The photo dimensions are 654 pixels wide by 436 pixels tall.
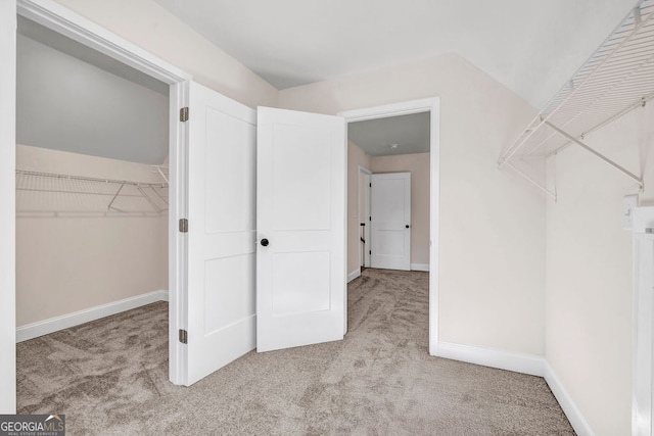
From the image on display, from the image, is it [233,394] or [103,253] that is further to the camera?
[103,253]

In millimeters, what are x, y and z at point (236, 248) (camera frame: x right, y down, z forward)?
(-692, 235, 2244)

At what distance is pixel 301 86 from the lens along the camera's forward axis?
9.31 feet

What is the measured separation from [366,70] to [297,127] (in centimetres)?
79

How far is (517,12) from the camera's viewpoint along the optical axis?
148 cm

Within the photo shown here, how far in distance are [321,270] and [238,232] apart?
76cm

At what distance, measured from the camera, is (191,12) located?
6.13 feet

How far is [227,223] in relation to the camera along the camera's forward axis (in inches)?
85.0

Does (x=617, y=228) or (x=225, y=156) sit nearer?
(x=617, y=228)

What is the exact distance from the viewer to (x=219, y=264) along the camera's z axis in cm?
210

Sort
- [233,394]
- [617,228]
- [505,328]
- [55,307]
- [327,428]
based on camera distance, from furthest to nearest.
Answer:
[55,307] → [505,328] → [233,394] → [327,428] → [617,228]

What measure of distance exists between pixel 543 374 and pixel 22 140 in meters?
4.43

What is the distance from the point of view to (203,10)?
1.85 metres

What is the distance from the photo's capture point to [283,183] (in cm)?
236

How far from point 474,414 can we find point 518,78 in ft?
6.70

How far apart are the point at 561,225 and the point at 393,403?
1.46 metres

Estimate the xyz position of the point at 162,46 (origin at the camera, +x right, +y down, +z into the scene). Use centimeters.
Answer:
(-103, -107, 183)

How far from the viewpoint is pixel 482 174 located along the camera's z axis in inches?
85.1

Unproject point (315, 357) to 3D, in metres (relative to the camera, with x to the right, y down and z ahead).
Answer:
(-0.09, 1.07, 2.24)

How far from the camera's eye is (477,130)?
2170 millimetres

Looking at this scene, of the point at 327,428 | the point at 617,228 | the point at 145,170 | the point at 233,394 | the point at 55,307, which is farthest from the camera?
the point at 145,170

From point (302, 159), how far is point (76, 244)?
2.44 m

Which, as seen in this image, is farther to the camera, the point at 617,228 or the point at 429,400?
the point at 429,400
